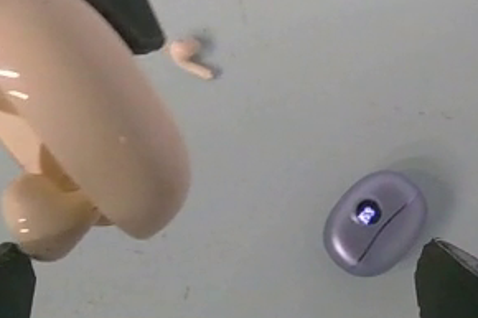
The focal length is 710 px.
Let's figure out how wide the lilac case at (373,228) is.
About 6.3cm.

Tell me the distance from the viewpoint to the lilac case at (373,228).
About 39.7cm.

